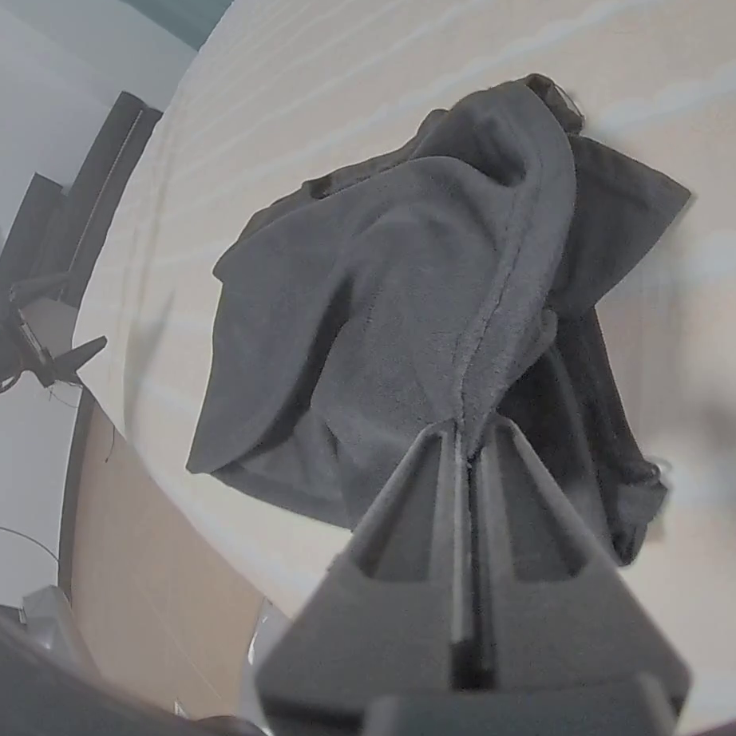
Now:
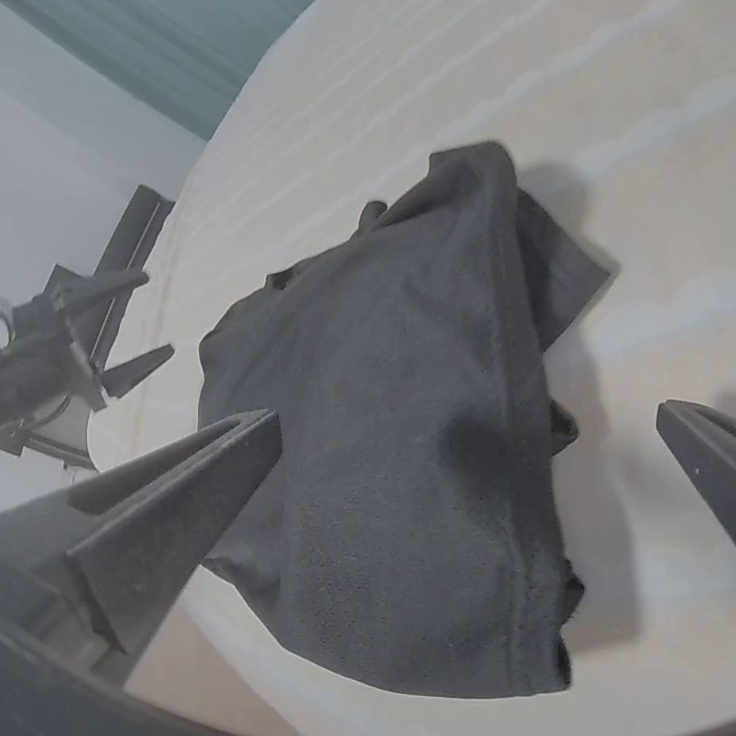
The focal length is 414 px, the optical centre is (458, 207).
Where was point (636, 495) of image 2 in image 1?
[723, 406]
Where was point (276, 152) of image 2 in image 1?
[292, 56]
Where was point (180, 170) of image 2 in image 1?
[168, 76]
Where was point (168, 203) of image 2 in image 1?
[153, 112]
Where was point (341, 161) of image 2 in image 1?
[377, 68]
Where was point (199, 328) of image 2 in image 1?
[206, 238]
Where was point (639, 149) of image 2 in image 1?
[729, 91]
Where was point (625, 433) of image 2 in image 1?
[713, 351]
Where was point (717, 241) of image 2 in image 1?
out of view
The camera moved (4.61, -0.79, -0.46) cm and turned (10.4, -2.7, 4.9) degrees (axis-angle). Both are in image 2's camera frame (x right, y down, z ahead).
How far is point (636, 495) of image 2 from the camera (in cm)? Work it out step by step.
In image 1: (723, 406)
Lens distortion: too large to triangulate
Depth: about 10.2 cm
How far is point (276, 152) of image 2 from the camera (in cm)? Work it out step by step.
In image 1: (292, 56)
Lens distortion: too large to triangulate
Depth: about 53.9 cm
